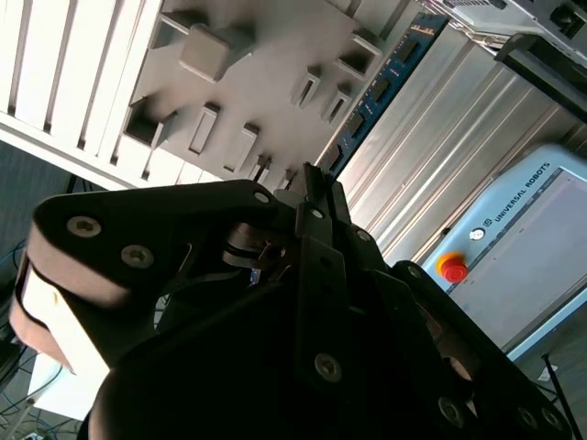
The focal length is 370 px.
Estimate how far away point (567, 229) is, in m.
0.429
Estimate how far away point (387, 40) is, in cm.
35.6
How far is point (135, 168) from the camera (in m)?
0.439
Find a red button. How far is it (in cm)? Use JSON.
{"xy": [453, 269], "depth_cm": 42.5}
